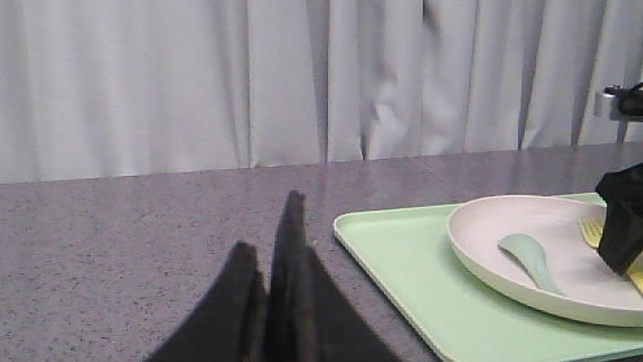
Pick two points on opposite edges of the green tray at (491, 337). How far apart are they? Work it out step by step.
Real size ≈ 25.8 cm
Edge pixels: (334, 230), (608, 360)
Size in pixels = sqrt((608 - 334)^2 + (360 - 230)^2) = 303 px
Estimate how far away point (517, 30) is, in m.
0.91
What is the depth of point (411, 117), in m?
0.89
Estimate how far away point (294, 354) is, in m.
0.09
